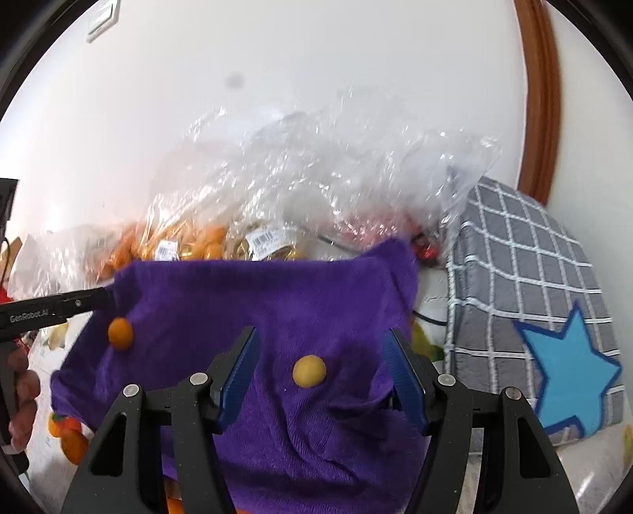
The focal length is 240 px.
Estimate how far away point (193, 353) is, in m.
0.20
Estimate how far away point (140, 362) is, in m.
0.18
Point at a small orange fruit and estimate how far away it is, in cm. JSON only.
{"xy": [119, 331], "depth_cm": 18.4}
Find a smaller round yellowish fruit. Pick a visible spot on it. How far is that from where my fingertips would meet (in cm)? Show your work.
Where the fingertips would meet: at (322, 336), depth ≈ 12.9 cm
Smaller round yellowish fruit: at (308, 372), depth ≈ 16.0 cm
Ahead = object depth - fingertip depth = 16.0 - 12.9 = 3.1 cm
Right of the fingertips ≈ -0.9 cm
Down from the fingertips ≈ 3.6 cm
Total distance = √(ahead² + right² + down²) = √(3.1² + (-0.9)² + 3.6²) = 4.8 cm
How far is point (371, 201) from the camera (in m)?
0.25
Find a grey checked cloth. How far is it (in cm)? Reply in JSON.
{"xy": [515, 265], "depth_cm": 19.6}
